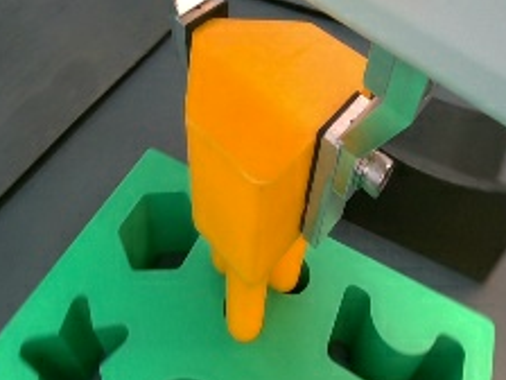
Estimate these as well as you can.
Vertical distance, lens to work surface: 21.6cm.
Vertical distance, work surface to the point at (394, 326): 4.9cm.
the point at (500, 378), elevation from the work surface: 0.0cm.
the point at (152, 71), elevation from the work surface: 0.0cm.
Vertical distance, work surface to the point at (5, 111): 3.5cm.
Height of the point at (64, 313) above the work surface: 4.8cm.
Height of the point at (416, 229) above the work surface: 1.8cm.
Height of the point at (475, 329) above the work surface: 4.9cm.
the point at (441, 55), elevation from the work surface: 18.2cm.
